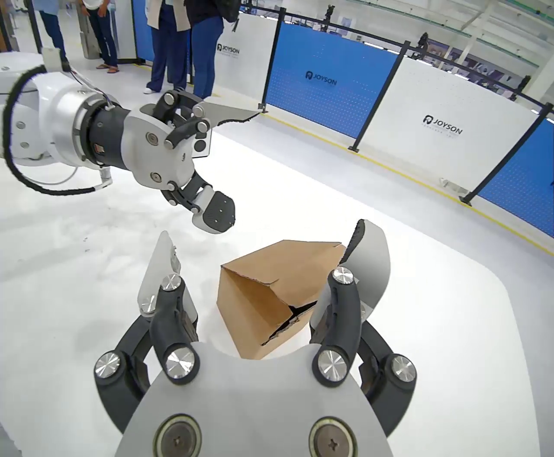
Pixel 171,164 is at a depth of 0.19 metres.
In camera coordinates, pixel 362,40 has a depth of 2.17 metres.
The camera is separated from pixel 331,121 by 2.71 metres.
